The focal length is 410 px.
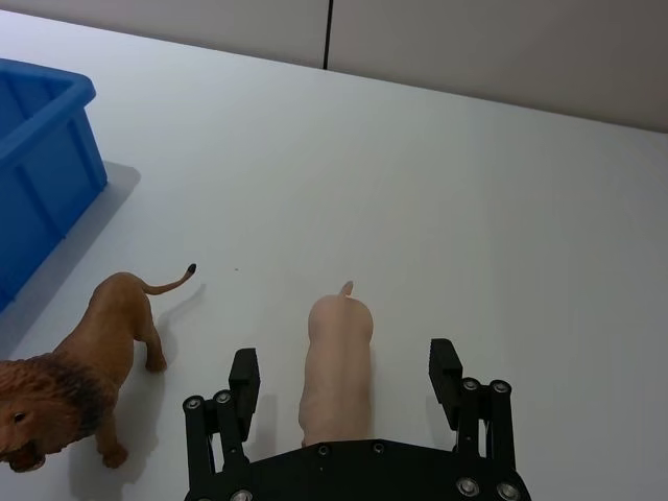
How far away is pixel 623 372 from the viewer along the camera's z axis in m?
0.23

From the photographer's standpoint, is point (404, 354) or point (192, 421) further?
point (404, 354)

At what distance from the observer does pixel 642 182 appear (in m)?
0.36

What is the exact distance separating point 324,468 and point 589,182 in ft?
1.18

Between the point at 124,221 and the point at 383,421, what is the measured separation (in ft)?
0.67

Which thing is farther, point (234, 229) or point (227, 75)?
point (227, 75)

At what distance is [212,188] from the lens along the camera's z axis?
0.989 feet

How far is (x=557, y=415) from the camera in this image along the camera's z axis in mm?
211

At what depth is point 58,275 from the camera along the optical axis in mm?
236

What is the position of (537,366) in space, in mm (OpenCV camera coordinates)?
(116, 65, 229)

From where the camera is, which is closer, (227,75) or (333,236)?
(333,236)

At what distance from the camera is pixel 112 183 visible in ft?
0.97

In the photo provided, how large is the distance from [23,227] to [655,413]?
0.35 m

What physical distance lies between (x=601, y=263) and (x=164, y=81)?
1.342ft

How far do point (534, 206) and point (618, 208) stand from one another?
7.4cm

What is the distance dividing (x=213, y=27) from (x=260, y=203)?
0.27m

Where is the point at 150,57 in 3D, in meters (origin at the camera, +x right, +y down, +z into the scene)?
(-0.188, -0.202, 0.426)

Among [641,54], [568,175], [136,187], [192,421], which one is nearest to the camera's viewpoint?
[192,421]

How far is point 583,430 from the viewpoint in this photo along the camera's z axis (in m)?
0.21

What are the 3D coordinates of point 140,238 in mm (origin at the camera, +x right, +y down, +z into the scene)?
(-122, -8, 262)

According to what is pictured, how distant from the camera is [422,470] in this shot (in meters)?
0.10

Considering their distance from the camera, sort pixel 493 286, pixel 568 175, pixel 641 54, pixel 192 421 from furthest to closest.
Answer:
pixel 641 54 → pixel 568 175 → pixel 493 286 → pixel 192 421

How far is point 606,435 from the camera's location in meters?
0.21
